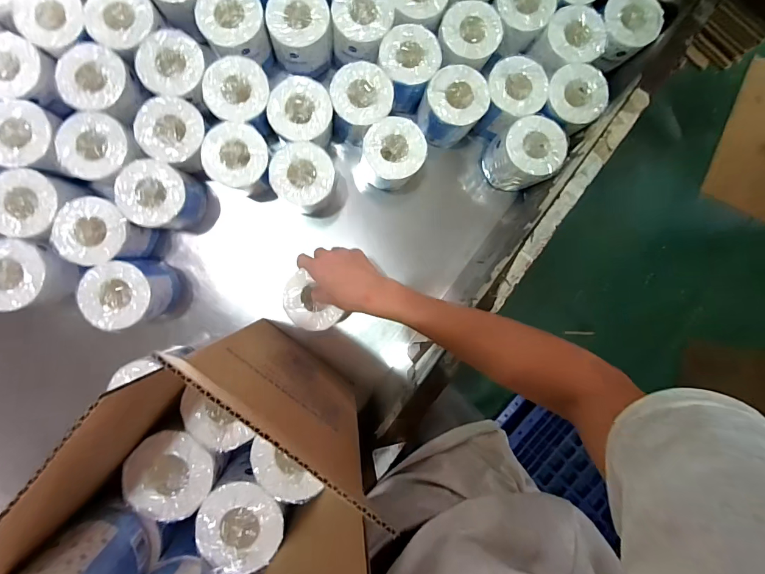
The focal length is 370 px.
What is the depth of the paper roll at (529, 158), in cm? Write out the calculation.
Opposite edges: (486, 181), (562, 130)
True size ≈ 15.7 cm
Apparent size = √((562 − 486)² + (181 − 130)²) = 92 px
Distance = focal length × true size ÷ apparent size = 370 × 15.7 ÷ 92 = 63.1 cm
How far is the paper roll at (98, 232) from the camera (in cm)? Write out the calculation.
Opposite edges: (50, 234), (160, 234)
True size ≈ 17.2 cm
Apparent size = 160 − 50 = 110 px
Distance = focal length × true size ÷ apparent size = 370 × 17.2 ÷ 110 = 57.9 cm
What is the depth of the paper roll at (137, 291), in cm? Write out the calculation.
Opposite edges: (78, 308), (182, 274)
True size ≈ 17.0 cm
Apparent size = √((182 − 78)² + (308 − 274)²) = 109 px
Distance = focal length × true size ÷ apparent size = 370 × 17.0 ÷ 109 = 57.7 cm
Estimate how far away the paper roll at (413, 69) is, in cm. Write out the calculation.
Opposite edges: (408, 23), (408, 115)
True size ≈ 15.4 cm
Apparent size = 115 − 23 = 92 px
Distance = focal length × true size ÷ apparent size = 370 × 15.4 ÷ 92 = 61.9 cm
